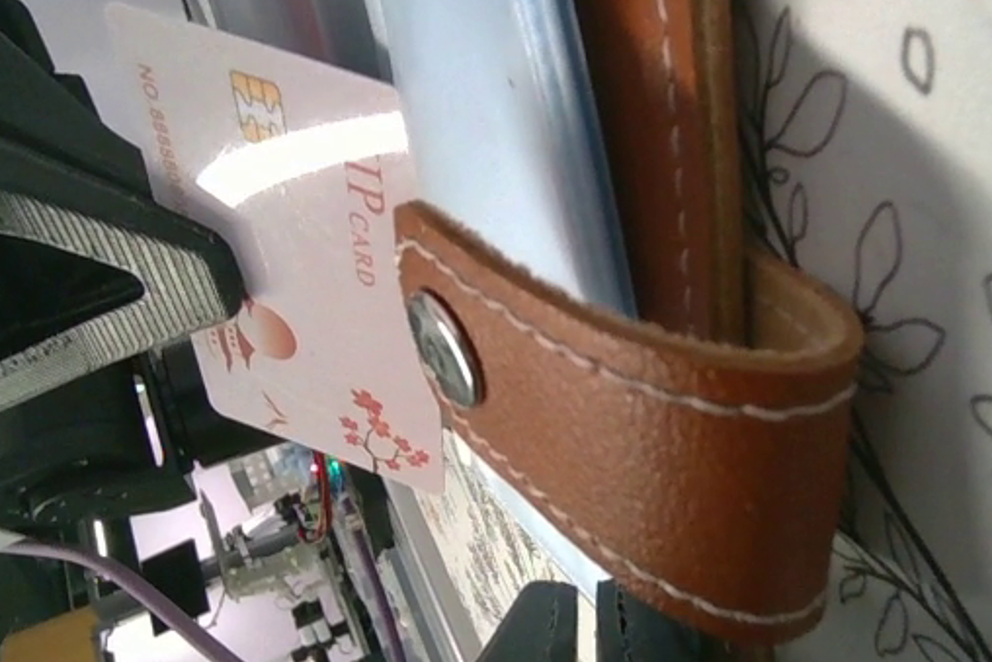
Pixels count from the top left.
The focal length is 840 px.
How far forward must the end effector still travel before its fingertips draw even with the white VIP card @ (272, 137)? Round it. Reply in plain English. The white VIP card @ (272, 137) is 2 inches ahead.
What's the lateral misalignment of the white VIP card @ (272, 137) relative to the jaws? Round it. Reply in plain English. Looks like 2 inches left.
